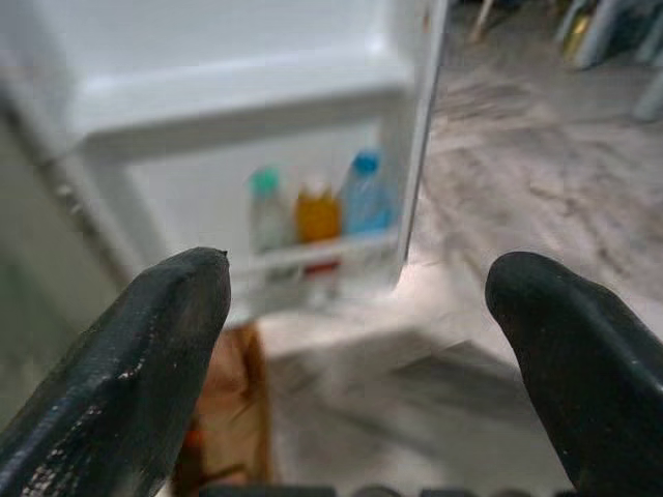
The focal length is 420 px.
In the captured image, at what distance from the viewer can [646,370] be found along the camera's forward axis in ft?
0.197

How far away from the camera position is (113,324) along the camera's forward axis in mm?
62

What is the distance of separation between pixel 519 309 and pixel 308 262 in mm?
478

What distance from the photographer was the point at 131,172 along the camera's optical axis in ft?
1.457

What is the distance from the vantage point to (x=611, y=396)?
6.5 cm

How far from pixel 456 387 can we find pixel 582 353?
889 mm

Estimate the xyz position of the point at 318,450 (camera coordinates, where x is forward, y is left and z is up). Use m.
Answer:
(0.828, 0.031, -0.397)

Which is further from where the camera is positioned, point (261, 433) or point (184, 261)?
point (261, 433)

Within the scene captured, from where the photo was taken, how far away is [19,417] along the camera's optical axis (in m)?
0.055

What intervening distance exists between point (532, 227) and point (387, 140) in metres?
0.818

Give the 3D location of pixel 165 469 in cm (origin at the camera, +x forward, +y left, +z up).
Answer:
(7.4, 3.0, -3.9)

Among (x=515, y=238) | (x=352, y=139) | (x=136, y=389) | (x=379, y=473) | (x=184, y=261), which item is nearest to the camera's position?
(x=136, y=389)

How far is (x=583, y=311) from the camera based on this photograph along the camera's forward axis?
7.1 centimetres

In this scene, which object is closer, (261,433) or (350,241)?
(350,241)

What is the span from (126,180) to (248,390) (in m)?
0.541

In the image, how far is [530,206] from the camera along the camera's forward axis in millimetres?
1216

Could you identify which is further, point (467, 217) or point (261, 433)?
point (467, 217)

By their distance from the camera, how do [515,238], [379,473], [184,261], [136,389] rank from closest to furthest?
[136,389] → [184,261] → [379,473] → [515,238]

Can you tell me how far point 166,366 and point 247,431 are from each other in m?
0.844

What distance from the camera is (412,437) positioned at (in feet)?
2.755

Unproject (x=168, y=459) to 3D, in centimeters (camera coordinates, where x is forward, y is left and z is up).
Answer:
(7.5, 3.0, -3.8)

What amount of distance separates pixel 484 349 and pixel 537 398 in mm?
916

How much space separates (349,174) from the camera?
0.524 m
